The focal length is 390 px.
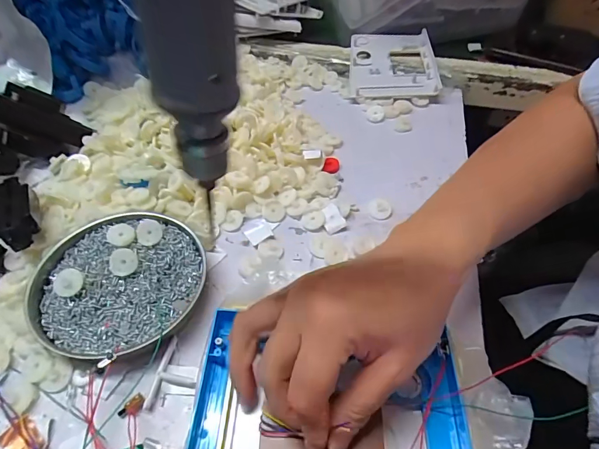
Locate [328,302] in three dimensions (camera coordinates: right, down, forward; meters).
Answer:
(0.014, 0.039, 0.192)

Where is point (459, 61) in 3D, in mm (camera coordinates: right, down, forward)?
(236, -241, 573)

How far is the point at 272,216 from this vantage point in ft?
1.27

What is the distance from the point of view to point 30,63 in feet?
1.37

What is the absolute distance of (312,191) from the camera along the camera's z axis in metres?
0.40

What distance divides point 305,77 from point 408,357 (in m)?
0.46

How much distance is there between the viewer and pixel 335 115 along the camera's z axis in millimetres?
513

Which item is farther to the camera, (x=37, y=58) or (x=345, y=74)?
(x=345, y=74)

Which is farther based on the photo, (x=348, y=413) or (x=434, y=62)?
(x=434, y=62)

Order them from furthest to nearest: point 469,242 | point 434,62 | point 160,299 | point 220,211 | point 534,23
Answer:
point 534,23 → point 434,62 → point 220,211 → point 160,299 → point 469,242

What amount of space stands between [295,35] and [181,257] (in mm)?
423

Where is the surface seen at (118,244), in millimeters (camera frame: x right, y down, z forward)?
(-161, 18, 345)

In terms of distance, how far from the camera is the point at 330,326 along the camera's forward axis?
188 mm

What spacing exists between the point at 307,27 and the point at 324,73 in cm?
12.1

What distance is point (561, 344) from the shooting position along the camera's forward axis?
348 millimetres

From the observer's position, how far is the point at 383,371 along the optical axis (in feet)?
0.66

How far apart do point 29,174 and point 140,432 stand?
12.53 inches

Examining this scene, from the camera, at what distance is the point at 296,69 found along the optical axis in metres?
0.57

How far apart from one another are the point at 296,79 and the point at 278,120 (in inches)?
5.01

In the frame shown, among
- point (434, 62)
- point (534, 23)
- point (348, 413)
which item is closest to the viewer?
point (348, 413)

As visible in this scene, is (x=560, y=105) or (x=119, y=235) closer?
(x=560, y=105)

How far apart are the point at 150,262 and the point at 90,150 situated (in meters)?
0.16

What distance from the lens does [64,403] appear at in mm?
276
